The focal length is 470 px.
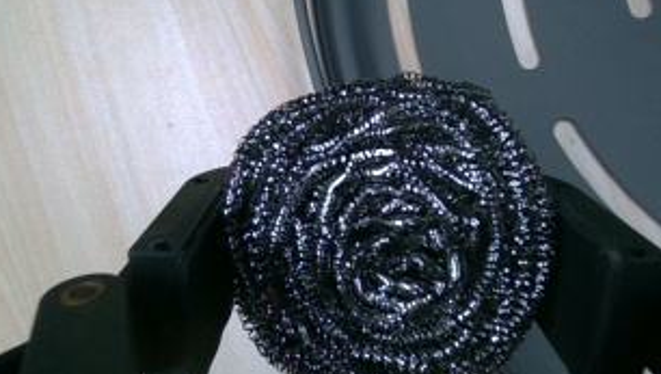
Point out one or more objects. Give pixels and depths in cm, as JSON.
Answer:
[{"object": "dark grey quarter-round shelf tray", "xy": [627, 122], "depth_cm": 16.0}, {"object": "round steel-wool scourer", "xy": [389, 251], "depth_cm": 6.3}]

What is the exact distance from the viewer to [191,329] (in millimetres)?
68

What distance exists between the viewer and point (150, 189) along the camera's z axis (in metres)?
0.188

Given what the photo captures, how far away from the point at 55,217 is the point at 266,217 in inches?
6.56

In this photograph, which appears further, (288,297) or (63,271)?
(63,271)

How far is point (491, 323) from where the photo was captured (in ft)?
0.220

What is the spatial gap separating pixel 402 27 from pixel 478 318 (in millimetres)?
130

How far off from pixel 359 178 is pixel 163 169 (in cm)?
14.4

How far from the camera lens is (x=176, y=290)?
0.214 ft

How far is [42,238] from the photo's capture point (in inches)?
7.72

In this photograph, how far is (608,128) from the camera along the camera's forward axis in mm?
161

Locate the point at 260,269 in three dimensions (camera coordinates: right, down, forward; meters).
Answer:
(-0.010, 0.012, 0.067)

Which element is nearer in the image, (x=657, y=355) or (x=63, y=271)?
(x=657, y=355)

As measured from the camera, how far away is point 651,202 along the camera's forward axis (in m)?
0.159

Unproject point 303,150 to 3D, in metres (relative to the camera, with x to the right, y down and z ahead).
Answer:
(-0.004, -0.005, 0.065)

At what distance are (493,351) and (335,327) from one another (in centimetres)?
2.3

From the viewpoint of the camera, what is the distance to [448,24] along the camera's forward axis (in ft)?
0.551
